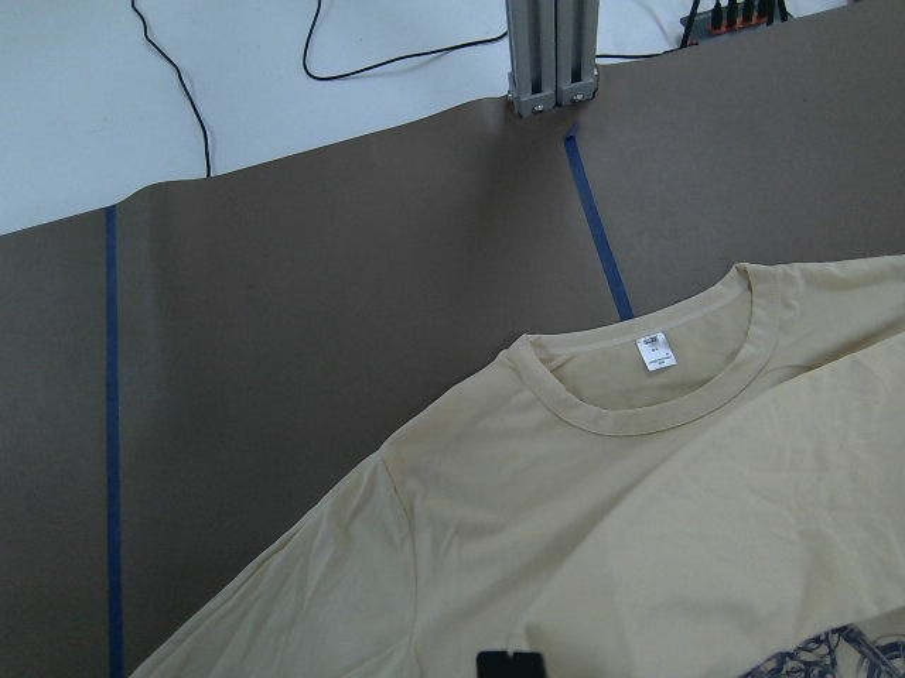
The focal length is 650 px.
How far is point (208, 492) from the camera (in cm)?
47.1
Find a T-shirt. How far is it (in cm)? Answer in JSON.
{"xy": [604, 514], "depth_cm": 42.6}
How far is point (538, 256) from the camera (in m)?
0.500
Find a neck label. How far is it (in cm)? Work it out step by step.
Position in the image: (655, 349)
Opposite edges: (649, 335), (662, 368)
Size in pixels = sqrt((662 - 649)^2 + (368 - 335)^2) = 35 px
True size ≈ 2.5 cm
Distance = focal length * true size / size in pixels = 650 * 2.5 / 35 = 46.4 cm
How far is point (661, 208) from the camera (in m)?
0.499
